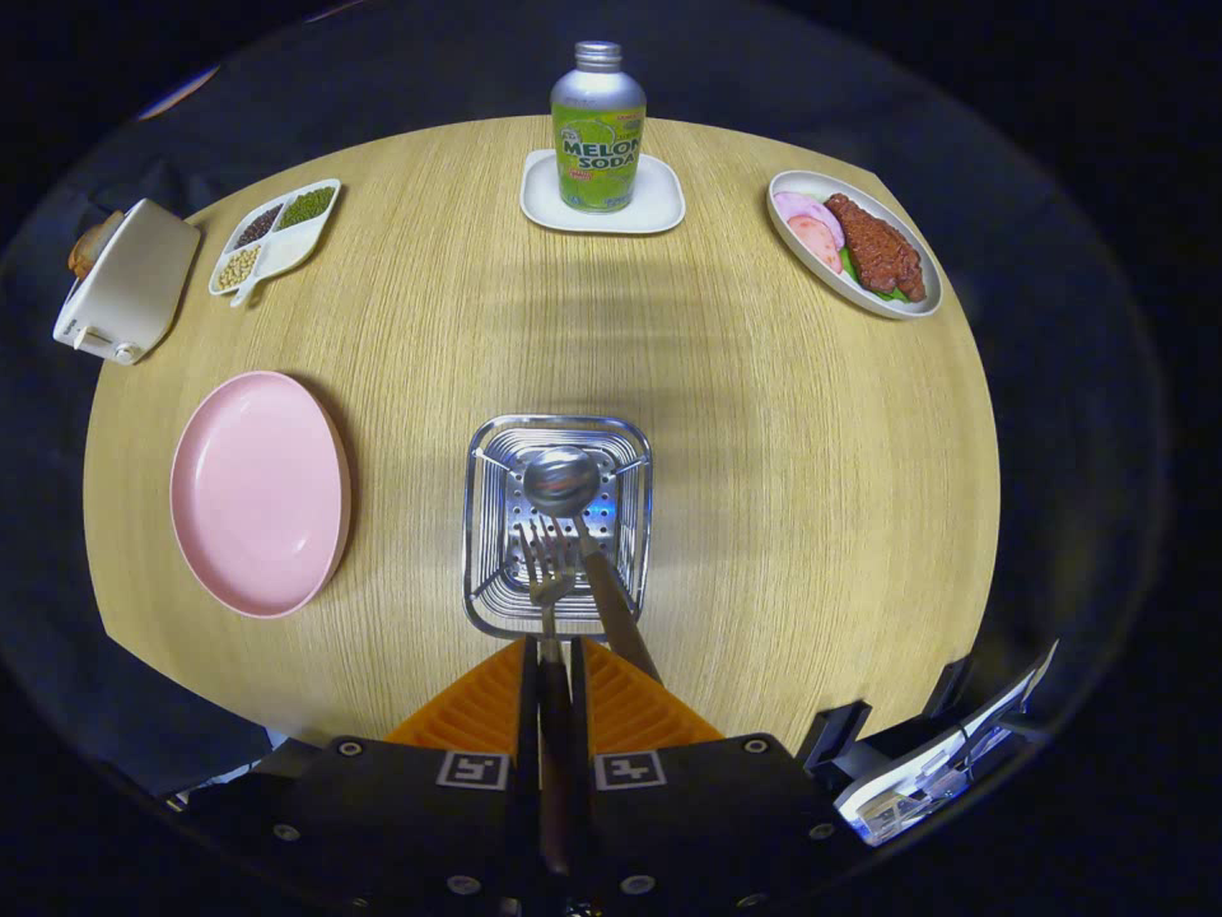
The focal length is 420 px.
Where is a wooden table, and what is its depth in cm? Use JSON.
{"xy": [814, 484], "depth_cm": 25.4}
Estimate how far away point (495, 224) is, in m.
0.285
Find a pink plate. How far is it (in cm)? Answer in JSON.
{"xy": [260, 490], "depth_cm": 27.3}
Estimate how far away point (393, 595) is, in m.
0.270
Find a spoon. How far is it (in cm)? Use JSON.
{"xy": [561, 482], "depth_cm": 25.7}
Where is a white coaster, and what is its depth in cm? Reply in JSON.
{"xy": [662, 204], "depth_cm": 27.1}
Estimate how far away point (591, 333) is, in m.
0.273
